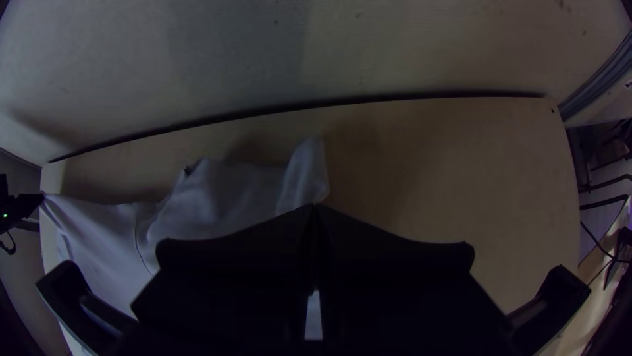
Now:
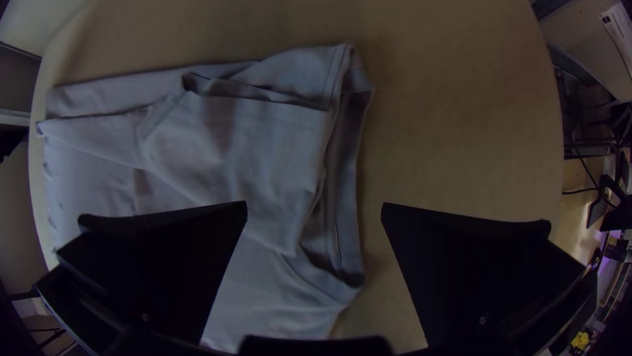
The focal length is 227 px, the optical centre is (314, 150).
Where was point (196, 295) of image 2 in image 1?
on the gripper
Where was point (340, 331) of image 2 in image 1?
out of view
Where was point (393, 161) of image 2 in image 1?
out of view
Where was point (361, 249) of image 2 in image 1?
out of view
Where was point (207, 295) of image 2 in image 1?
on the gripper
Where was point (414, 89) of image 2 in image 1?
out of view
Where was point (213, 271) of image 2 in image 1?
on the gripper
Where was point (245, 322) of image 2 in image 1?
out of view
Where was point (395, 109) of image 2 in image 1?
out of view
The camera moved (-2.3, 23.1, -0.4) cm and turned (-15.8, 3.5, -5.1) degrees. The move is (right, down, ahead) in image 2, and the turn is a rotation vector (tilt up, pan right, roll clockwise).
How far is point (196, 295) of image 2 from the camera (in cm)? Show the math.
Match in image 1: it moves with the camera, so can't triangulate
Depth ≈ 6.1 cm
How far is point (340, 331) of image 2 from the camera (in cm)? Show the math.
Match in image 1: out of view, so can't triangulate
Depth ≈ 18.0 cm
